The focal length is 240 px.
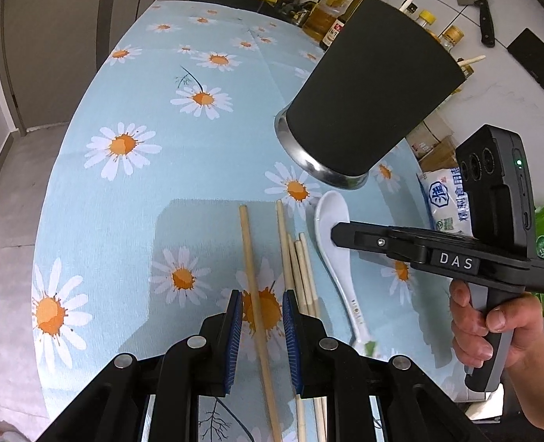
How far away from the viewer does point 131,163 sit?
15.3 cm

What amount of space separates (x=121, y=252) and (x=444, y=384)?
1.126 ft

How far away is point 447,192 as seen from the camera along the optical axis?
28.4 cm

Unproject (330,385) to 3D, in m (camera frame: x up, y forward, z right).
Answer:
(-0.050, 0.059, 0.018)

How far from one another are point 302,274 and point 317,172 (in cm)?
10.1

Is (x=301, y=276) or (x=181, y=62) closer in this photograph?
(x=301, y=276)

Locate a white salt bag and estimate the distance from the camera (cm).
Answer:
(442, 203), 28.3 cm

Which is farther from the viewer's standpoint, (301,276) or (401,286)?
(401,286)

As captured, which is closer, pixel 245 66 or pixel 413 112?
pixel 413 112

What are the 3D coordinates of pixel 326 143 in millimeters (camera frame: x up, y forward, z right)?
(69, 201, 48)

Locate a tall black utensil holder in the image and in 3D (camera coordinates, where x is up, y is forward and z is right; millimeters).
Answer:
(372,82), at (102, 144, 74)

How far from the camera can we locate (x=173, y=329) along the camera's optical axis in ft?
0.39

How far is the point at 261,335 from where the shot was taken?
136mm

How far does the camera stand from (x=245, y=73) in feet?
0.89

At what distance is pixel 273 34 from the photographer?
0.41 m

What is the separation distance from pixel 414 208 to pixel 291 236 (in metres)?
0.20

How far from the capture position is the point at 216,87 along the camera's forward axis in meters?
0.23

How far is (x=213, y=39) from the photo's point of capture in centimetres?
29.9

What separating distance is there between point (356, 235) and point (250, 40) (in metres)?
0.39

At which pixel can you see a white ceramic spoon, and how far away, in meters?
[331,219], 0.188 meters
